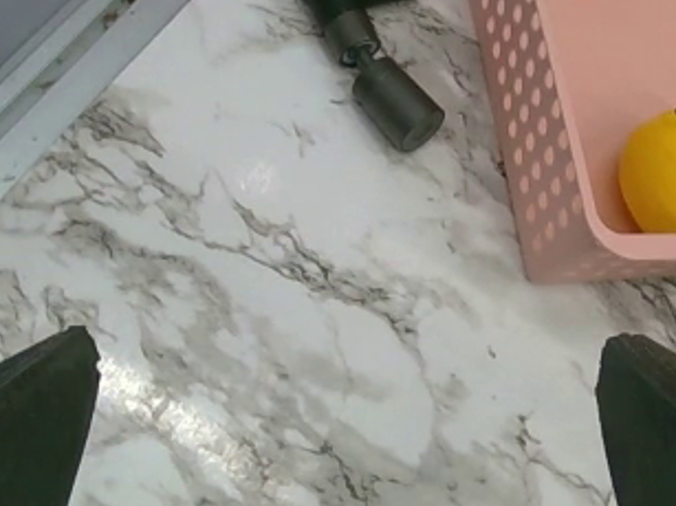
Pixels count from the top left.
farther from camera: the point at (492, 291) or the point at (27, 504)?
The point at (492, 291) is the more distant one.
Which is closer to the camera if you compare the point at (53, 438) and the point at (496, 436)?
The point at (53, 438) is the nearer one.
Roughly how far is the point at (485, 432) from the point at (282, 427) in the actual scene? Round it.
Close to 9 cm.
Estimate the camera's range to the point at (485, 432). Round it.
Looks like 39 cm.
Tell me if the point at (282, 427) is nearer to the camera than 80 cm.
yep
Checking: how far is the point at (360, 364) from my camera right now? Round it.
That's 39 cm.
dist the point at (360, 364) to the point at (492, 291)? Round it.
approx 8 cm
